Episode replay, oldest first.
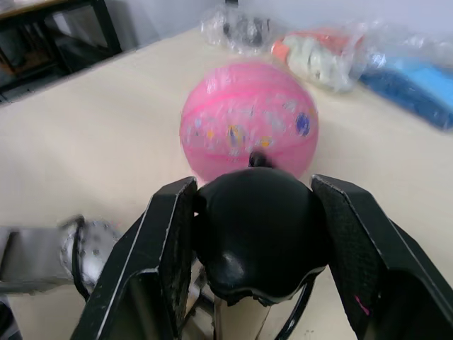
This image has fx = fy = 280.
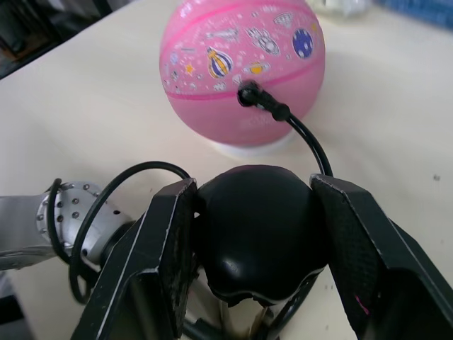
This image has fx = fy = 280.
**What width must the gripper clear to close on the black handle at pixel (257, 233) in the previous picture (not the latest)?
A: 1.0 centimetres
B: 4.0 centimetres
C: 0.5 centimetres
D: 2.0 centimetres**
B

